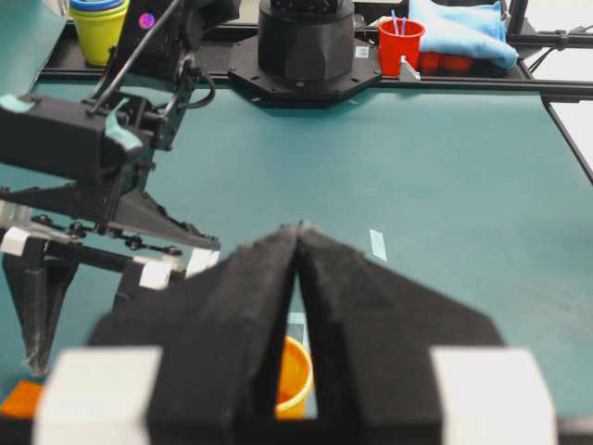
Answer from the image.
Where in the image do you see any cup, and how far from the camera (in inches)? Answer: (295, 375), 15 inches
How far is pixel (571, 387) from where the picture was taken? Measure in inches. No need to be exact. Leave out the unit. Answer: 16
